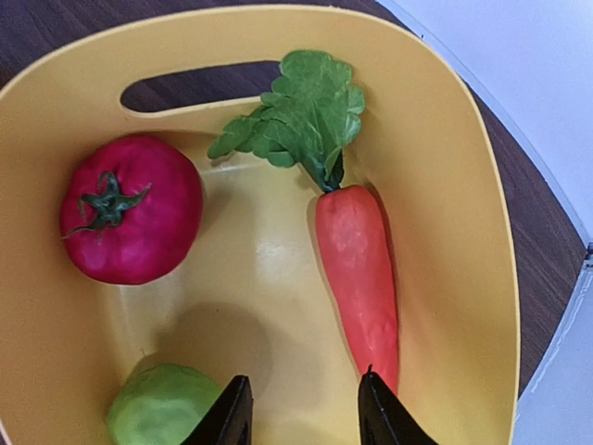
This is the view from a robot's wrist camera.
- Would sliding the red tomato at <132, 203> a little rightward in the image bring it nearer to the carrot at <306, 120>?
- Yes.
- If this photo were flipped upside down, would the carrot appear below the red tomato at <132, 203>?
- Yes.
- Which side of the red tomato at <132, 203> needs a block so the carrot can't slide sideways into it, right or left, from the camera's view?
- Right.
